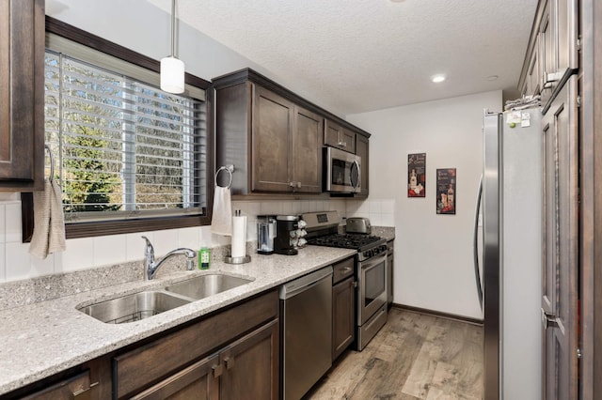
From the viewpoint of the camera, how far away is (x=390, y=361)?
264 centimetres

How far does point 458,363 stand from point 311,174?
209cm

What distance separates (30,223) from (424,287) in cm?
369

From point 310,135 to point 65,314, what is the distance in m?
2.13

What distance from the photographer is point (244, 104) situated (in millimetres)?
2061

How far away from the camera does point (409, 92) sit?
10.9 feet

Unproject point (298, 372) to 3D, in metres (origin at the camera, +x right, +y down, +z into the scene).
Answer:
(-0.02, 1.12, 1.95)

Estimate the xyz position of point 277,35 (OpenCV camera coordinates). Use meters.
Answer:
(-0.17, -1.20, 2.19)

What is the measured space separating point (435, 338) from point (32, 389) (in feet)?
10.4

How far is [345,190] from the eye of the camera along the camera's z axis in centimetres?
325

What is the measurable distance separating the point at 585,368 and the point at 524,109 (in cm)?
131

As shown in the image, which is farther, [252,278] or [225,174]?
[225,174]

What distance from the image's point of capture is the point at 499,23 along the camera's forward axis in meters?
2.01

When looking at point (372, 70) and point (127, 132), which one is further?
point (372, 70)

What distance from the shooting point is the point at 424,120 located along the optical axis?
144 inches

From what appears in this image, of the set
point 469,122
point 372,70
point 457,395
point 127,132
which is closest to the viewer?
point 127,132

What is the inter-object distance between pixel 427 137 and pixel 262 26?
2411 mm

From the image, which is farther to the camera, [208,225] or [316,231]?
[316,231]

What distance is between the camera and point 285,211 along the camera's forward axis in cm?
306

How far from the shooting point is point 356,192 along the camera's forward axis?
3527mm

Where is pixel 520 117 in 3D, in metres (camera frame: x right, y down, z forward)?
(1.18, -0.44, 1.62)

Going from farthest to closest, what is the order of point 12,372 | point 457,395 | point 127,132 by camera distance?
point 457,395, point 127,132, point 12,372

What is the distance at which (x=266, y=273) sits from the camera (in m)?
1.89
